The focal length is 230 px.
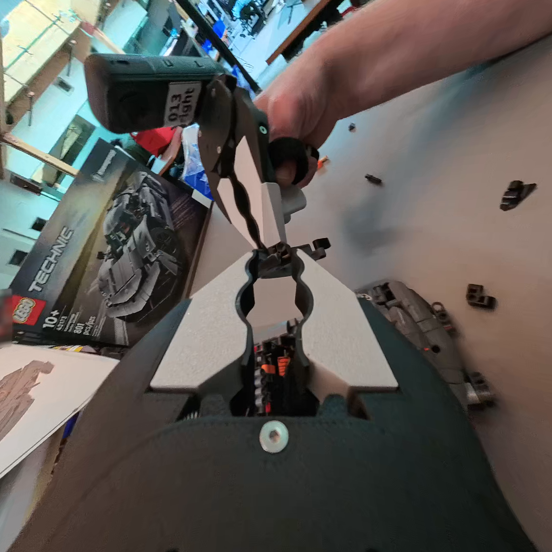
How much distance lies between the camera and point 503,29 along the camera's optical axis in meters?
0.195

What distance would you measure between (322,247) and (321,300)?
0.363 feet

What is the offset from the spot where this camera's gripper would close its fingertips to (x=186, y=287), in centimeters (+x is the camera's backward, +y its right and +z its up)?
(-39.4, -21.2, -4.4)

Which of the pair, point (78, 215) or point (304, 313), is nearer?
point (304, 313)

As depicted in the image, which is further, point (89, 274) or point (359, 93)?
point (89, 274)

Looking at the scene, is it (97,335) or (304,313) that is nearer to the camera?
(304,313)

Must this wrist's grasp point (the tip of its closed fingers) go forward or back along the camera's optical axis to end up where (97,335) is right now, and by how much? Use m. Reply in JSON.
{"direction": "forward", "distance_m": 0.265}

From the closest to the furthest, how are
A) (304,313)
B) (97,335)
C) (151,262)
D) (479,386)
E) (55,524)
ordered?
(55,524), (304,313), (479,386), (97,335), (151,262)

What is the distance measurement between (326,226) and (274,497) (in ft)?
0.965

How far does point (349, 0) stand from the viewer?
1472mm

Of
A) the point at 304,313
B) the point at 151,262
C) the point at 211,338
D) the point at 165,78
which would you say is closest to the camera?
the point at 211,338

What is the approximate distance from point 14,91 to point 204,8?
12.888 feet

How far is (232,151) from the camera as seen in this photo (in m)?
0.197

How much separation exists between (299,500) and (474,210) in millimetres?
245

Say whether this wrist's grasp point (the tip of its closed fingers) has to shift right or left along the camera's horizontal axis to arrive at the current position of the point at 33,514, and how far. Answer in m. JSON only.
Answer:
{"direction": "left", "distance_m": 0.045}

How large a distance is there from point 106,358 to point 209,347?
33.6cm

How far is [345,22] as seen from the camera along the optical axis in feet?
0.668

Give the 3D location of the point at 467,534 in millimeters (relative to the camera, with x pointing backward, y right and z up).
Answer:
(-38, 31, -42)

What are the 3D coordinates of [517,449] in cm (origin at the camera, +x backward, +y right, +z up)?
(-13.6, 14.2, -10.2)

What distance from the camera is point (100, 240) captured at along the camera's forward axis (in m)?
0.441

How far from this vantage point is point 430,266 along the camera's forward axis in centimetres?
20.4

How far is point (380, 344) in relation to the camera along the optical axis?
74 mm

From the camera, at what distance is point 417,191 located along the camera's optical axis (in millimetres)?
238

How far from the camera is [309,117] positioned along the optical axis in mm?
207

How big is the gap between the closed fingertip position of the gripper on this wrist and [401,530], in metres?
0.129

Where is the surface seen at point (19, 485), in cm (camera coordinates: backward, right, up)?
(-21.7, -24.0, -19.6)

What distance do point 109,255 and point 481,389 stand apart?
21.76 inches
